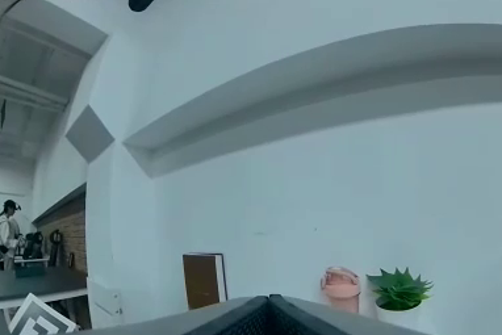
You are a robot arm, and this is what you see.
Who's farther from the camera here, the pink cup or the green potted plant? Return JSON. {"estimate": "pink cup"}
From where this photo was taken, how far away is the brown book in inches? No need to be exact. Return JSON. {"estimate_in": 25}
